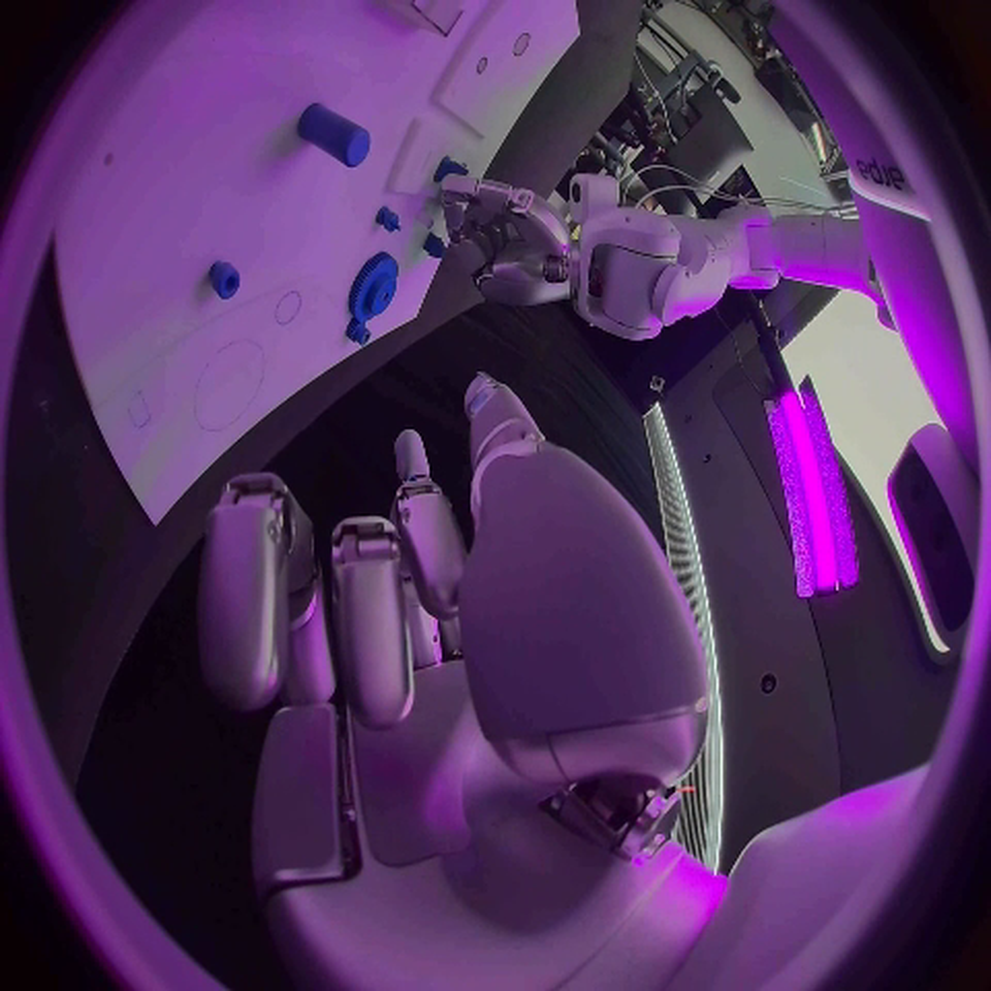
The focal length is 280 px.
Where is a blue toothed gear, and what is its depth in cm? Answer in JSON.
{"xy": [372, 288], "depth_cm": 22.1}
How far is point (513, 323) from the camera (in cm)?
170.3
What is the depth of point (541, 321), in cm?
201.2
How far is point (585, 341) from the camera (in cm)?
237.1
